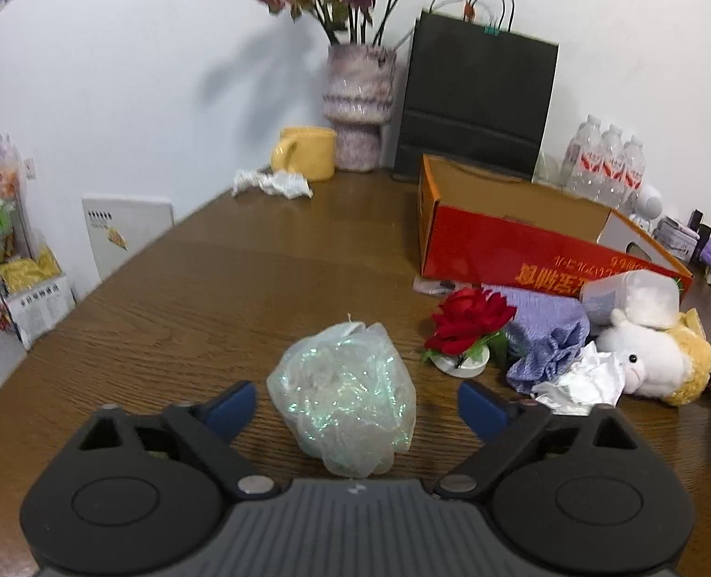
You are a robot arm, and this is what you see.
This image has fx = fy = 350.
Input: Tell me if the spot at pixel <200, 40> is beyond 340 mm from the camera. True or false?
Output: true
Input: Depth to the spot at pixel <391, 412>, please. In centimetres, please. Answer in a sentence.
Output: The spot at pixel <391, 412> appears at a camera distance of 12.7 cm.
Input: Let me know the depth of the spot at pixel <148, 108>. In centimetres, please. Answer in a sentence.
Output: The distance from the camera to the spot at pixel <148, 108> is 69.3 cm.
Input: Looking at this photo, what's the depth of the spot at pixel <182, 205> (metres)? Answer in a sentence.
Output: The spot at pixel <182, 205> is at a depth of 0.828 m.
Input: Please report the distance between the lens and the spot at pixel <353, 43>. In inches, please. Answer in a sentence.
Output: Looking through the camera, the spot at pixel <353, 43> is about 18.8 in away.
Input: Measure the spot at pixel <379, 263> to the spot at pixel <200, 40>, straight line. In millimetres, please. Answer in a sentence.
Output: The Euclidean distance from the spot at pixel <379, 263> to the spot at pixel <200, 40> measures 734 mm.
